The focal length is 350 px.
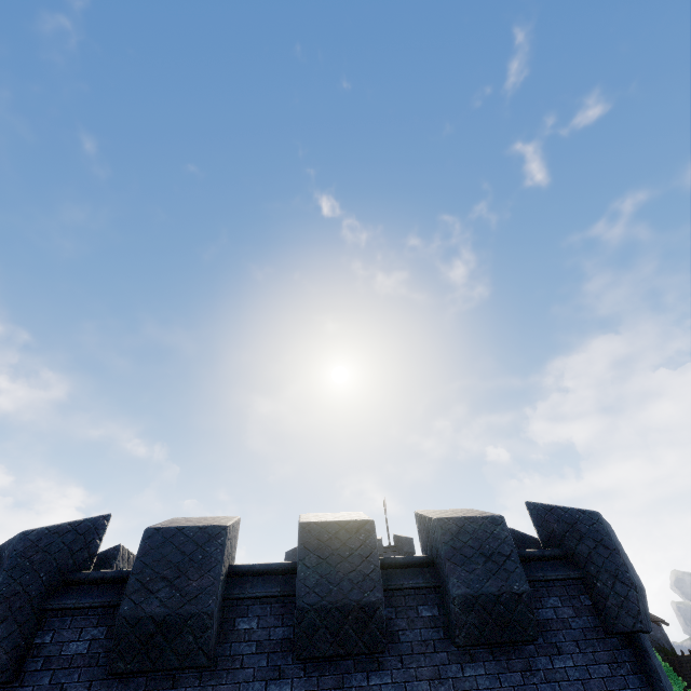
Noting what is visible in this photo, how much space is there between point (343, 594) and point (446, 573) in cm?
177

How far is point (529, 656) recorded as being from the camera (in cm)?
553

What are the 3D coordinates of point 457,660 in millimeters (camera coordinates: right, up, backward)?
(1752, -4935, -5418)

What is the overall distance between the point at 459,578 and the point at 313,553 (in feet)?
8.07

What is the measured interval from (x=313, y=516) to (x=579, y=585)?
501 centimetres

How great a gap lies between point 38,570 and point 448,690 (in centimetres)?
661

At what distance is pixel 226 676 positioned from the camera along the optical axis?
504 cm

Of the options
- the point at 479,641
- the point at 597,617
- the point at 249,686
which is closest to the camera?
the point at 249,686

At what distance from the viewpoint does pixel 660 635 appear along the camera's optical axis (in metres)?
35.5

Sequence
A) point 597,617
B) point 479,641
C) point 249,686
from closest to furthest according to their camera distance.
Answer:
point 249,686 < point 479,641 < point 597,617

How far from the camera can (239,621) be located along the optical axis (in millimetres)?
5477

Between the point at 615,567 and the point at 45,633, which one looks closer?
the point at 45,633

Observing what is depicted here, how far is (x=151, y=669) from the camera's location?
4.82 metres

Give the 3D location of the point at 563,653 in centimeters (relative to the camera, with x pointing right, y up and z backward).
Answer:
(353, -500, -560)

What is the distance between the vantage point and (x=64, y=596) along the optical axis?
5453 millimetres

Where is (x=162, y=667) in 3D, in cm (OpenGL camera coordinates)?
(-256, -451, -484)

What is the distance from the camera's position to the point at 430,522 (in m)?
6.61

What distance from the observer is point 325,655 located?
5.10m

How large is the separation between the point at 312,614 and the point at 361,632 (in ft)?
2.56

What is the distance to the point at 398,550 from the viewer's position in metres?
30.7

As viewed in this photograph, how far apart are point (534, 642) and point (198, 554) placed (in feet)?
18.7

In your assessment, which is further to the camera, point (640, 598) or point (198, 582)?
point (640, 598)
